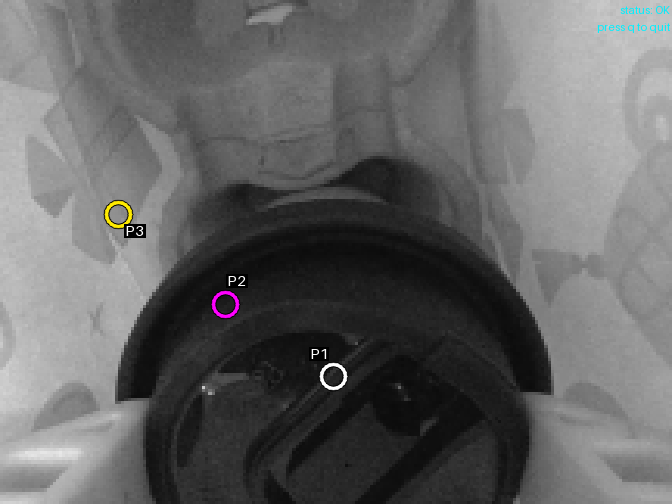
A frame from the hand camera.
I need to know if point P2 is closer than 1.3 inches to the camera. no
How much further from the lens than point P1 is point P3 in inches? 2.6
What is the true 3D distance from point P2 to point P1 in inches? 0.8
